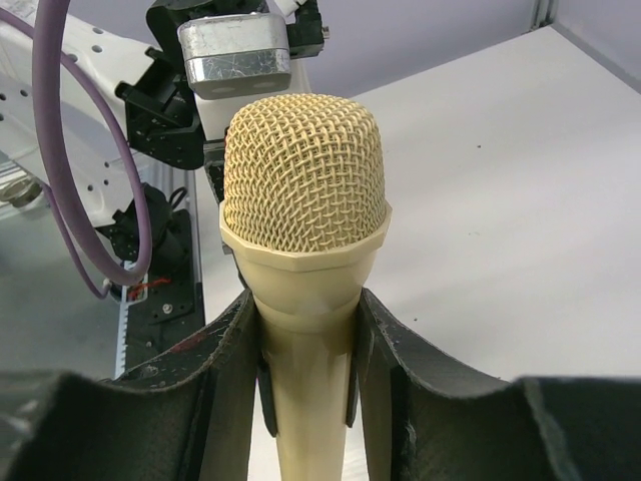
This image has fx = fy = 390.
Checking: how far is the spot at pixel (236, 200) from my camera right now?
Roughly 102 millimetres from the viewpoint.
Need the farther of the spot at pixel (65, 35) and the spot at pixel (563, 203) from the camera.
The spot at pixel (563, 203), it's more distant.
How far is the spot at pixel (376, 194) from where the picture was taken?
Around 103 millimetres.
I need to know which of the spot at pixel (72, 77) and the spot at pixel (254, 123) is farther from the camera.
the spot at pixel (72, 77)
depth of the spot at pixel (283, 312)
Roughly 115 millimetres from the viewpoint.
